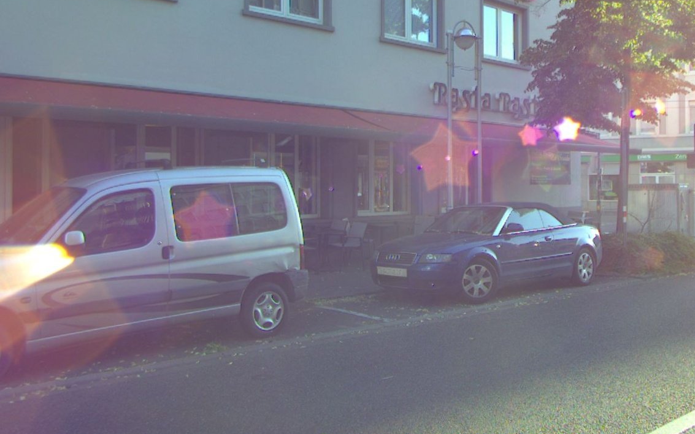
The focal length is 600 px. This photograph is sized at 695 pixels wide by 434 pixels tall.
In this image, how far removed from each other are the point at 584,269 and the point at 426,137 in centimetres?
362

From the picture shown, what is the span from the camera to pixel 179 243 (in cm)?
580

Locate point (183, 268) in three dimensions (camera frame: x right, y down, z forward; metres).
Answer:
(-1.57, 0.47, 5.84)

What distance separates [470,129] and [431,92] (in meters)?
1.70

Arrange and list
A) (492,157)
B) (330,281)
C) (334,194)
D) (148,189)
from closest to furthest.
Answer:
(148,189) → (330,281) → (334,194) → (492,157)

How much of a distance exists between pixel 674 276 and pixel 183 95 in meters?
8.91

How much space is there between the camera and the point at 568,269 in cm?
987

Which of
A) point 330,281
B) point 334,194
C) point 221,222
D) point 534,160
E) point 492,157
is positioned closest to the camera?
point 221,222

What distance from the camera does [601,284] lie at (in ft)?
32.1

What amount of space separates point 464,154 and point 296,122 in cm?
1007

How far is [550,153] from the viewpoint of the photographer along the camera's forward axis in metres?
17.3

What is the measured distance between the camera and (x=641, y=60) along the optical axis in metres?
12.4

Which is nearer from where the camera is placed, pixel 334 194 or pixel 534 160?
pixel 334 194

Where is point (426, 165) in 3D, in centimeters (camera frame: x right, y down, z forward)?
(185, -118, 1415)

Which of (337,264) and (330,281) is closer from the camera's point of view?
(330,281)

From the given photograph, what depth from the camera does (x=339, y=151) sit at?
12.6 meters

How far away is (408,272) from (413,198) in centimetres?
588

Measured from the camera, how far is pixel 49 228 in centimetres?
514

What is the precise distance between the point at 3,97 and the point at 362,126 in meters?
5.50

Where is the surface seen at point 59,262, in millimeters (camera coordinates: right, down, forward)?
(-2408, 362, 5121)

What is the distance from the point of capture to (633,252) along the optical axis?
37.1 ft

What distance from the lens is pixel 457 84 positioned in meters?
14.8

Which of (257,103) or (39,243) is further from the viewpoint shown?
(257,103)
